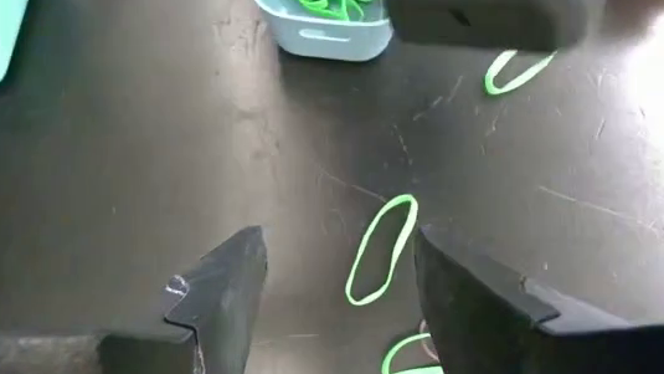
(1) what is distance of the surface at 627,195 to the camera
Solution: 27.8 centimeters
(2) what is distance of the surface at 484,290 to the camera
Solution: 7.3 centimeters
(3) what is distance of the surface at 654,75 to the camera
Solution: 30.1 centimeters
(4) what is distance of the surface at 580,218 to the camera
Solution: 27.3 centimeters
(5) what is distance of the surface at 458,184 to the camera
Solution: 27.8 centimeters
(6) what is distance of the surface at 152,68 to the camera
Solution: 29.7 centimeters
